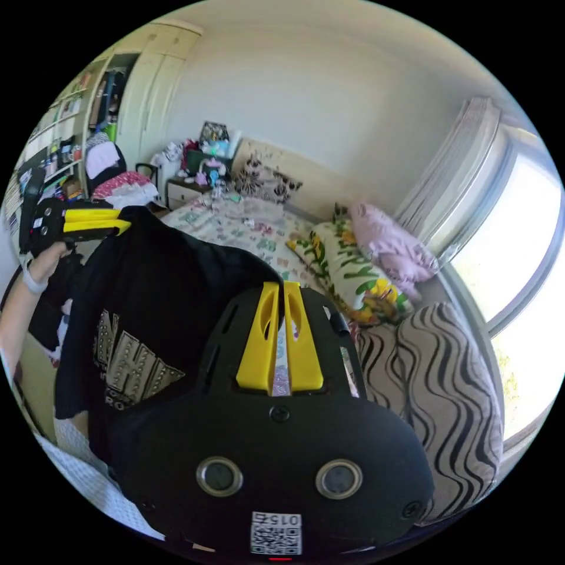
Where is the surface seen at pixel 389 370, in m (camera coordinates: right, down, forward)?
(0.527, 0.412, 0.666)

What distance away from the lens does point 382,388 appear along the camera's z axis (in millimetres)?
628

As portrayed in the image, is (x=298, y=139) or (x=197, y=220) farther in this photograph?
(x=298, y=139)

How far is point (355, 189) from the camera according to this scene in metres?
1.536

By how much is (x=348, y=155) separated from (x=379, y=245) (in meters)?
1.246

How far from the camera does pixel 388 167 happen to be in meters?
1.267

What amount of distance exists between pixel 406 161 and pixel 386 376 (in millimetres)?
2005

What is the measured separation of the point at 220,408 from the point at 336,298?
1044 millimetres

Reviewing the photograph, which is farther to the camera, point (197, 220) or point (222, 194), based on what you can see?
point (222, 194)

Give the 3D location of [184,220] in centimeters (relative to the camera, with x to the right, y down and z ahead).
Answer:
(-77.7, -52.2, 109.9)

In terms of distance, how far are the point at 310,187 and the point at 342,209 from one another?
439 mm

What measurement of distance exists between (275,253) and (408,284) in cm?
94.7

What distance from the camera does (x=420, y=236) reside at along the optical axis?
1.066 m

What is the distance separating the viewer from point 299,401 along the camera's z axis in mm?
49

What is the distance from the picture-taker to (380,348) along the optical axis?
0.790m

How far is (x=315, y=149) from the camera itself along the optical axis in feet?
4.639

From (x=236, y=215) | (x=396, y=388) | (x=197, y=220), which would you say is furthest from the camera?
(x=236, y=215)

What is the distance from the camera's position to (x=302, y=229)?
1.604m

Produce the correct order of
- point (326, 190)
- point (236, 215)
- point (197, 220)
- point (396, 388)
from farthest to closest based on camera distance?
point (326, 190) > point (236, 215) > point (197, 220) > point (396, 388)

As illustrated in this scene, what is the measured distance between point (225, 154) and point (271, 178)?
0.670 m

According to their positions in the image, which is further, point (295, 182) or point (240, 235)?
point (295, 182)

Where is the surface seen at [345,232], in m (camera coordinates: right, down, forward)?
(0.490, -0.437, 1.219)

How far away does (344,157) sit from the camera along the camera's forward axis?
137.1 centimetres
